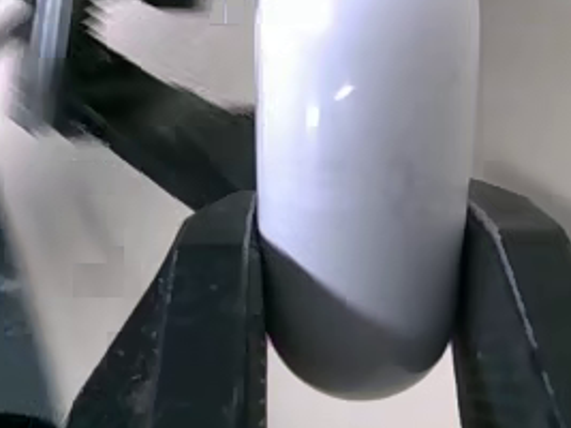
> the camera and the case near (364, 105) more than 20 cm apart?
No.
> For this image, determine the depth of the spot at (565, 262). (in cm)
7.4
> How far from the camera would you say the spot at (311, 163) is? (in cm)
7.7
> the spot at (362, 287) further than 14 cm from cam
No.
